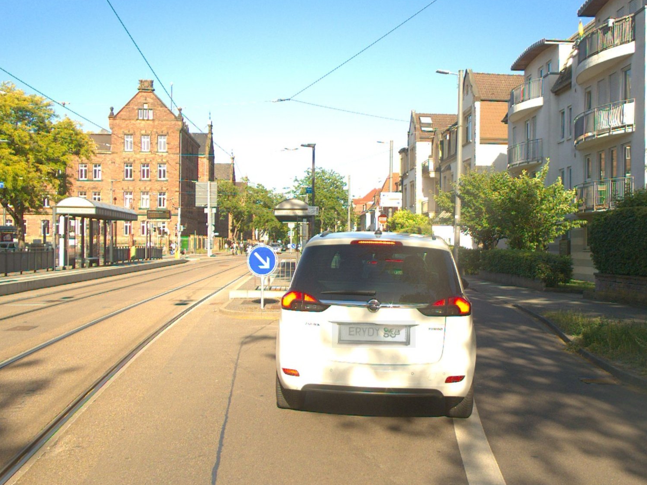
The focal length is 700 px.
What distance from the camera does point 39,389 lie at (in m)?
7.52

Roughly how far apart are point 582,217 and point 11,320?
78.3ft

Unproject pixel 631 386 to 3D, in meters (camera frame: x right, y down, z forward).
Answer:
(3.60, 1.62, 8.08)

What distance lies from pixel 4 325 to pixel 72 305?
4.10 meters

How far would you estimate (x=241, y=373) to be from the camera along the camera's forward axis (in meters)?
8.39

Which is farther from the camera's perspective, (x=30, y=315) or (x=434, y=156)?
(x=434, y=156)

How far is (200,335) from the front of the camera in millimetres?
11778

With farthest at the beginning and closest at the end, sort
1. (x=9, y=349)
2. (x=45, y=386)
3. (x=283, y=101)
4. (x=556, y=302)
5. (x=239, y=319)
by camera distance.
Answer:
(x=283, y=101), (x=556, y=302), (x=239, y=319), (x=9, y=349), (x=45, y=386)

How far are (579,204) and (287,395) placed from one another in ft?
81.5

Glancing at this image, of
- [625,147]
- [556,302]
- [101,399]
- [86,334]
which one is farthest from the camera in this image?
[625,147]

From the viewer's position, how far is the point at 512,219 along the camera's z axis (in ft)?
93.6

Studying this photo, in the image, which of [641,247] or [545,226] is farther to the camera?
[545,226]

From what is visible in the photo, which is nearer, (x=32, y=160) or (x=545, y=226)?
(x=545, y=226)

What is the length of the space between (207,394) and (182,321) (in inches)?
270

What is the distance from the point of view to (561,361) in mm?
9793

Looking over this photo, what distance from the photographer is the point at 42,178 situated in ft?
177

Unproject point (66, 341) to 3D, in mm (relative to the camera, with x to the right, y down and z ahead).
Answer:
(-3993, 1475, 11000)

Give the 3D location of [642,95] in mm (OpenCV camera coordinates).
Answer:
(11502, -5035, 24868)

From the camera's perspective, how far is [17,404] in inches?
268

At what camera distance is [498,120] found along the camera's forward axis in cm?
4957

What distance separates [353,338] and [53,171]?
5844 centimetres

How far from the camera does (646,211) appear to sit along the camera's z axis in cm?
1633

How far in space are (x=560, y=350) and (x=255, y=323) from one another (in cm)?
560
